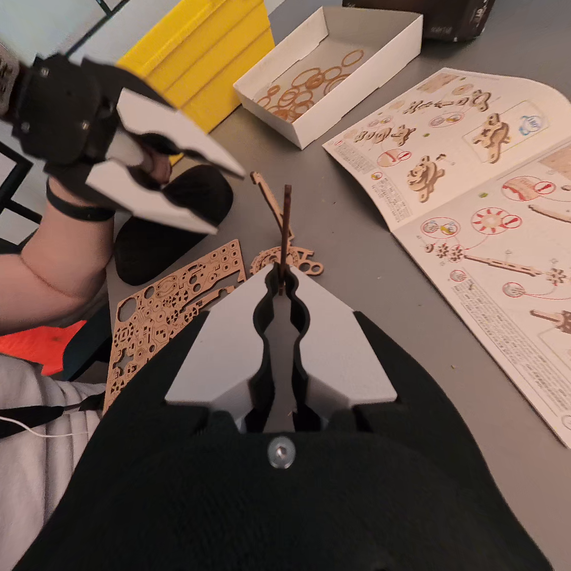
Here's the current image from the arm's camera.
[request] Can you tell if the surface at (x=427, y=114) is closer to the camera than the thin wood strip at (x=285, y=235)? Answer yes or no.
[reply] no
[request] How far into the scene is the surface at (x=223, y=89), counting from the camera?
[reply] 36.3 cm
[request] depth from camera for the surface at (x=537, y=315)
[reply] 13.8 cm
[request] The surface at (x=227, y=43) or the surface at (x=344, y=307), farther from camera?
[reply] the surface at (x=227, y=43)
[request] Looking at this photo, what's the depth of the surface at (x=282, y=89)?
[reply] 35.7 cm
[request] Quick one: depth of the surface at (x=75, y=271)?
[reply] 32.6 cm
